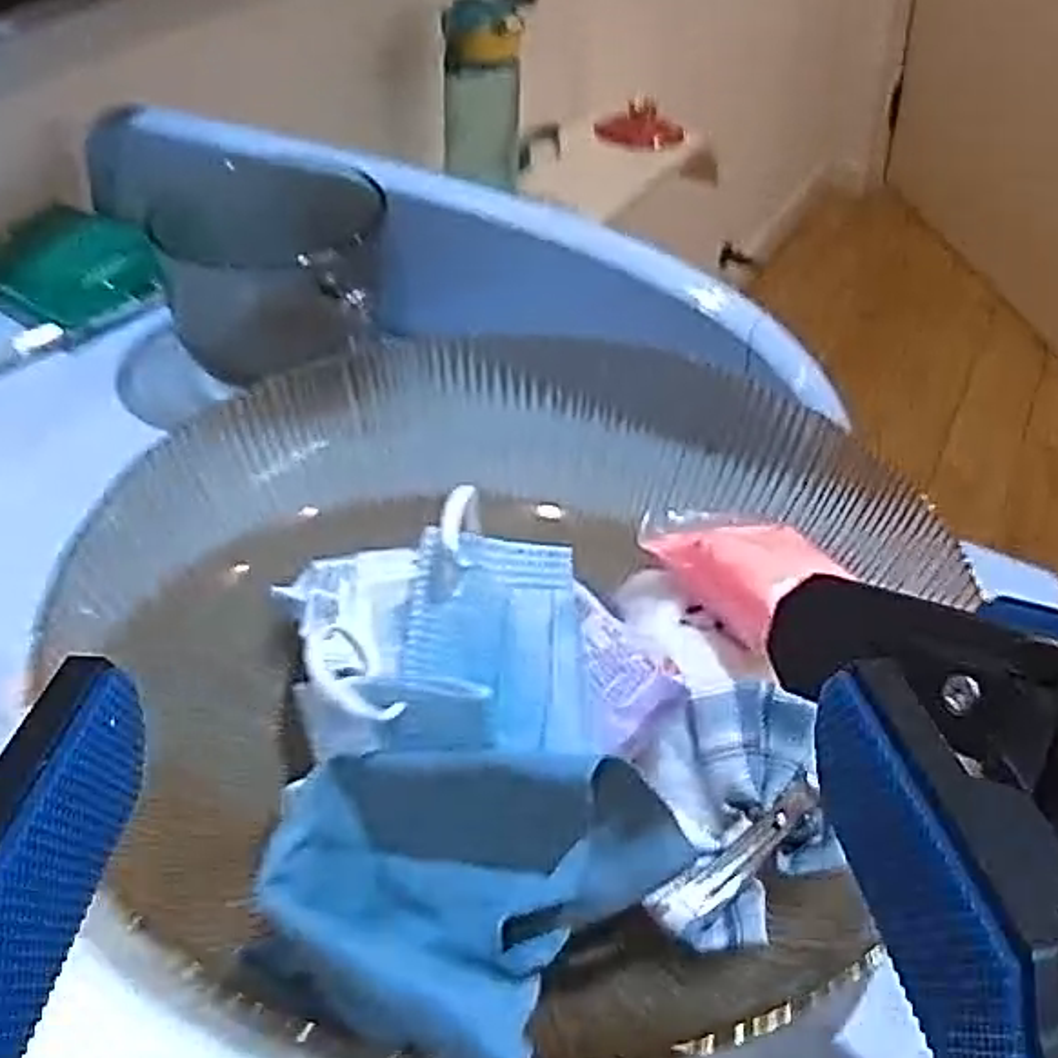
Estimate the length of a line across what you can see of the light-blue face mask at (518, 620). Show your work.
True size ≈ 4.1 cm
Endpoints: (406, 617), (580, 622)
Size in the image = √((580 - 406)² + (622 - 617)²) = 174 px
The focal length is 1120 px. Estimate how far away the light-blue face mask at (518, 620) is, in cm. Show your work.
Depth = focal length × true size / size in the image = 1120 × 4.1 / 174 = 26.4 cm
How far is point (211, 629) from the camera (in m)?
0.349
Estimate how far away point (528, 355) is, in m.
0.417
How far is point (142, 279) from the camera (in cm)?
56.0
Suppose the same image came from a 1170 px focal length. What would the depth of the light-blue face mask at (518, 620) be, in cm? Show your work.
Depth = focal length × true size / size in the image = 1170 × 4.1 / 174 = 27.6 cm
